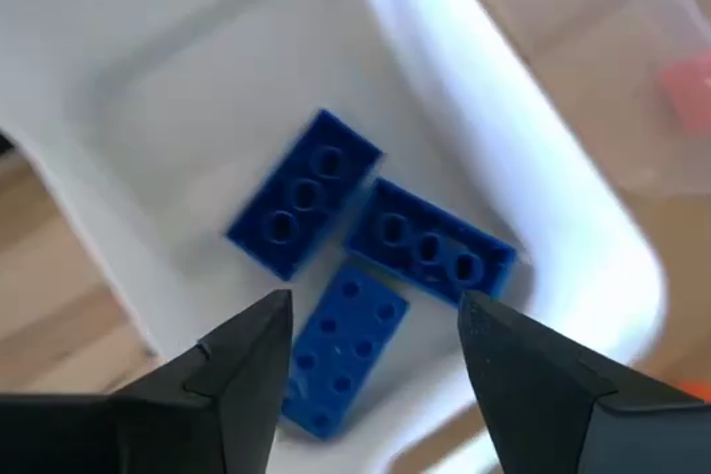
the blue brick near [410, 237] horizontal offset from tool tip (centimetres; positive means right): +1.7
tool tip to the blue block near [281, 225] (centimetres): 7.5
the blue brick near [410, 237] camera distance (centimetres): 17.4
